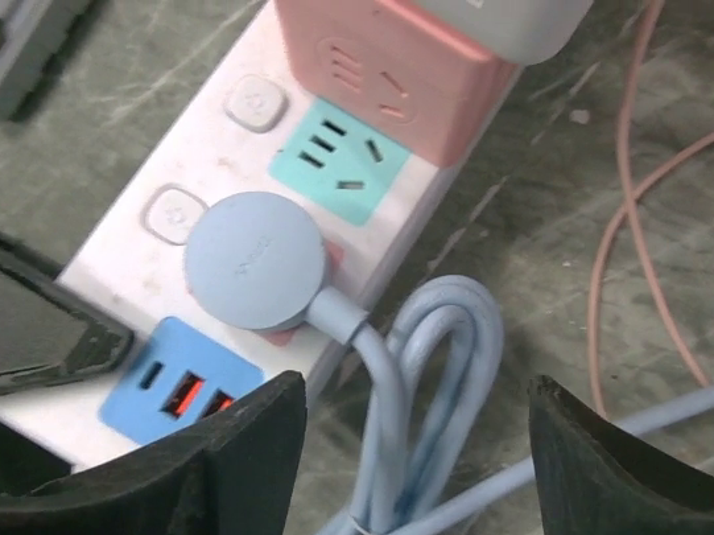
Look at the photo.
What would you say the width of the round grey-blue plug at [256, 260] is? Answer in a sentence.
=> The width across the round grey-blue plug at [256, 260] works out to 3.6 cm.
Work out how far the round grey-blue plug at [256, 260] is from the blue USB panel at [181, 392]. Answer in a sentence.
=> In the real scene, the round grey-blue plug at [256, 260] and the blue USB panel at [181, 392] are separated by 4.3 cm, point to point.
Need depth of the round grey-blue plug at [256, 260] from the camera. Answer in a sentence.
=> Looking through the camera, the round grey-blue plug at [256, 260] is about 14.9 cm away.
